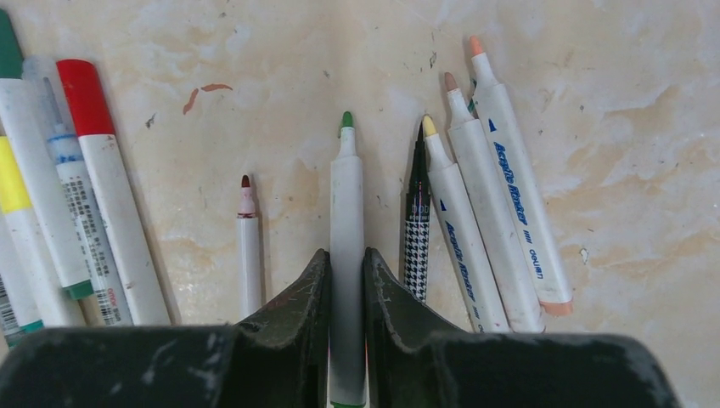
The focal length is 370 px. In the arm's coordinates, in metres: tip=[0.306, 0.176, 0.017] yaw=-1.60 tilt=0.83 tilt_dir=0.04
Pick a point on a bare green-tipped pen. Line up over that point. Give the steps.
Bare green-tipped pen: pixel (345, 182)
Spot straight below the gripper: (350, 257)
Error right in the image ≈ -0.001 m
Error up in the image ≈ 0.031 m
Image right, in the arm's axes = (cos(yaw), sin(yaw)) = (cos(-1.60), sin(-1.60)) = (-0.029, -1.000)
Image up, in the arm's axes = (-sin(yaw), cos(yaw)) = (1.000, -0.029)
Move = error right × image right + error up × image up = -0.001 × (-0.029, -1.000) + 0.031 × (1.000, -0.029) = (0.031, 0.000) m
New position = tip + move = (0.306, 0.176) + (0.031, 0.000) = (0.337, 0.176) m
Length of the move = √(0.031² + 0.000²) = 0.031 m
Lined up to begin with (within 0.02 m)? 0.031 ≥ 0.02, so no
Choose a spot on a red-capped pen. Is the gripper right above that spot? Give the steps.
Red-capped pen: pixel (97, 144)
Spot straight below the gripper: (350, 257)
Error right in the image ≈ -0.102 m
Error up in the image ≈ 0.045 m
Image right, in the arm's axes = (cos(yaw), sin(yaw)) = (cos(-1.60), sin(-1.60)) = (-0.029, -1.000)
Image up, in the arm's axes = (-sin(yaw), cos(yaw)) = (1.000, -0.029)
Move = error right × image right + error up × image up = -0.102 × (-0.029, -1.000) + 0.045 × (1.000, -0.029) = (0.048, 0.101) m
New position = tip + move = (0.306, 0.176) + (0.048, 0.101) = (0.354, 0.277) m
Length of the move = √(0.048² + 0.101²) = 0.112 m
Lined up (within 0.02 m)? 0.112 ≥ 0.02, so no
